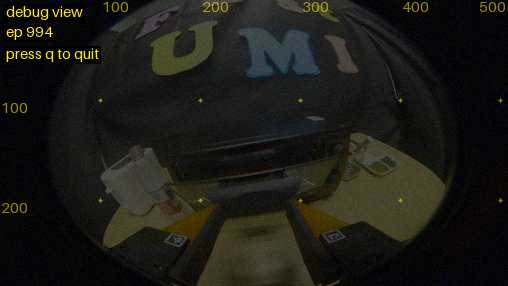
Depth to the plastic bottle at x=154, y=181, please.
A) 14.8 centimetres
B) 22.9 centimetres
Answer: B
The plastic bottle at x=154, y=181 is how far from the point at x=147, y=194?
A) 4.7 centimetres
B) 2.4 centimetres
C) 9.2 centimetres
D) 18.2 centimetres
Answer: D
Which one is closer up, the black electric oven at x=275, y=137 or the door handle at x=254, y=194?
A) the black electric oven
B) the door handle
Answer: B
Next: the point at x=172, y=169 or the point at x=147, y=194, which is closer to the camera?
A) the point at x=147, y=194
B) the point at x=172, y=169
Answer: B
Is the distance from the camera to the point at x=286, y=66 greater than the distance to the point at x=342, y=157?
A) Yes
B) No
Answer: A
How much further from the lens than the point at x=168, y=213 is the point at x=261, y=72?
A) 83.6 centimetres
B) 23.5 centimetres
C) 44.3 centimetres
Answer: B
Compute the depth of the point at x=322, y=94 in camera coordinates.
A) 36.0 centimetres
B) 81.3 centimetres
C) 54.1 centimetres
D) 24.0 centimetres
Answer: C
